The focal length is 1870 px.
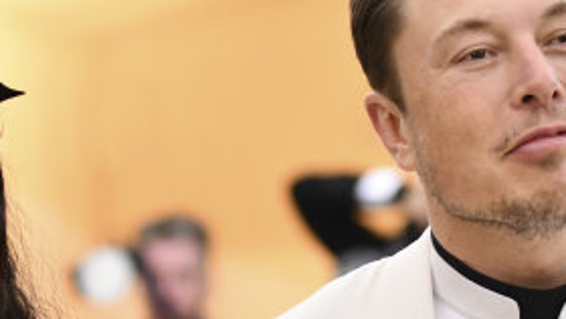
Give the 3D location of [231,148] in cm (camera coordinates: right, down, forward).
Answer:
(-27, -6, 977)

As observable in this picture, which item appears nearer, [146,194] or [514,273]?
[514,273]

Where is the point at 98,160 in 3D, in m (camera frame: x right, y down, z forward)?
(-1.01, 0.01, 10.16)

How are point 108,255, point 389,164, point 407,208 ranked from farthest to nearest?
point 389,164 > point 108,255 > point 407,208

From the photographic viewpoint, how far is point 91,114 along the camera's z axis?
10.2 m

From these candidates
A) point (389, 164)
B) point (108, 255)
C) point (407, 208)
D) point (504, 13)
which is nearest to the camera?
point (504, 13)

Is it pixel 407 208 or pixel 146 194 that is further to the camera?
pixel 146 194

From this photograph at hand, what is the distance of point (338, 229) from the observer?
17.6ft

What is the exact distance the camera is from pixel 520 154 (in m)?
2.47

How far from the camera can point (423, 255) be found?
107 inches

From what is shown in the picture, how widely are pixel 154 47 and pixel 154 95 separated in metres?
0.26

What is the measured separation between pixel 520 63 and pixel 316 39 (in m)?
6.84

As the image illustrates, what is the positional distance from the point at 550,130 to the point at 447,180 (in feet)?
0.57

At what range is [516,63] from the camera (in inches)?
98.7

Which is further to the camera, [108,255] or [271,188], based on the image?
[271,188]

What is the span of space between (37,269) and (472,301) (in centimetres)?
74

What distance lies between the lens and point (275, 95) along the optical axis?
377 inches

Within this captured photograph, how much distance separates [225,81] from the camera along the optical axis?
9.75 m

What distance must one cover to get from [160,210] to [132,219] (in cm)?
19

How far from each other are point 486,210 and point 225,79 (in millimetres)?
7276

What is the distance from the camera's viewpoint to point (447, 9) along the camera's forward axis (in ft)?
8.50

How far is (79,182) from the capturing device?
396 inches

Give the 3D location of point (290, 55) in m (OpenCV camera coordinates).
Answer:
(0.04, -0.53, 9.47)
